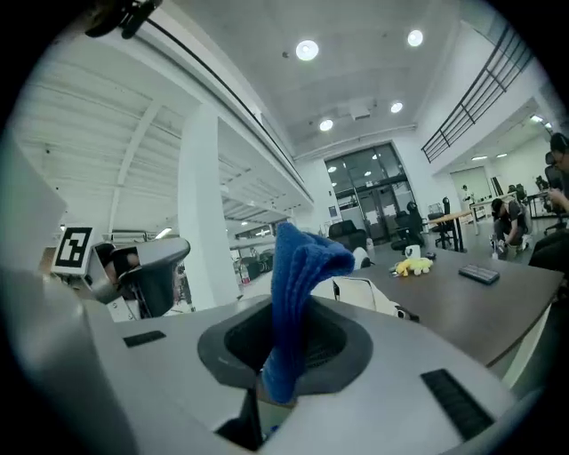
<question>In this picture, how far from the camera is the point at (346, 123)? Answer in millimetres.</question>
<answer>4437 millimetres from the camera.</answer>
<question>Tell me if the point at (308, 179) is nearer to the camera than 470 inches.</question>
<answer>Yes.</answer>
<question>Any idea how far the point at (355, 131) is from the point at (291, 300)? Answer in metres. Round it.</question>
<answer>Approximately 7.07 metres.</answer>
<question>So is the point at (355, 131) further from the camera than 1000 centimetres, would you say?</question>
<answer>No.</answer>
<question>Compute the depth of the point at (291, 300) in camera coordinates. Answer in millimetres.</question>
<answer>The point at (291, 300) sits about 80 millimetres away.</answer>
